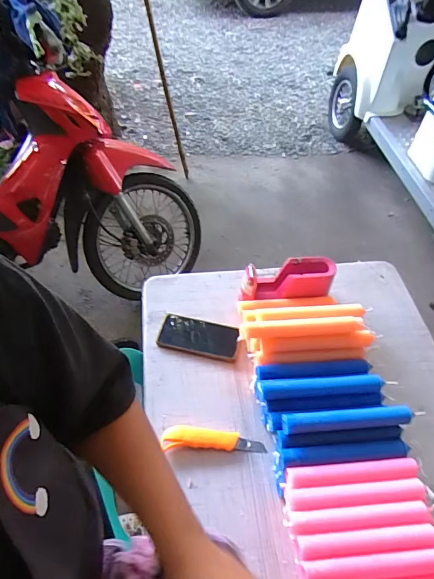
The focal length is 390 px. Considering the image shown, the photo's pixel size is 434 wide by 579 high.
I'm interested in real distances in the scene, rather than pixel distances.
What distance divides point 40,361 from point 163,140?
7.671ft

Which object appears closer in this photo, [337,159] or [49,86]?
[49,86]

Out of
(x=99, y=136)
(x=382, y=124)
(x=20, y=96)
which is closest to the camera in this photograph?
(x=20, y=96)

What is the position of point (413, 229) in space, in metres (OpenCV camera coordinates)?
(0.983, -0.296, 2.037)

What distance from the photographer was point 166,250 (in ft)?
5.315

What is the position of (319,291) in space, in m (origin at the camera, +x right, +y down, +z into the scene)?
(0.205, 0.004, 0.798)

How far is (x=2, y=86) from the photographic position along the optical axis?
3.690ft

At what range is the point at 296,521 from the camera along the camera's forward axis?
0.526 metres

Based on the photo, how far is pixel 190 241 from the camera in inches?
67.45

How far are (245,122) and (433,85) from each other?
3.624 ft

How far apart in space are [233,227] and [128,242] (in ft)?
2.294

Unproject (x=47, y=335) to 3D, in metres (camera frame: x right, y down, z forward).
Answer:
(-0.121, 0.033, 0.274)

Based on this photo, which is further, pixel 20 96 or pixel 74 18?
pixel 74 18

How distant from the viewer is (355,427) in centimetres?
60.1

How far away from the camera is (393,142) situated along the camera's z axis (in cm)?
218.7

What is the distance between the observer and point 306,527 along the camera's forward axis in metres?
0.522

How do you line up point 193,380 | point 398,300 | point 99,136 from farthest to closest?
point 99,136 → point 398,300 → point 193,380

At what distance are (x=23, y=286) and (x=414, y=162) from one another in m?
2.151

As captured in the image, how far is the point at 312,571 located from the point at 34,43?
3.954 feet

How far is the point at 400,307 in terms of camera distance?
866 millimetres

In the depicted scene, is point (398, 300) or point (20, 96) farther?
point (20, 96)

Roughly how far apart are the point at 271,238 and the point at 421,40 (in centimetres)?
130.6

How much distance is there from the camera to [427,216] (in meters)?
1.855
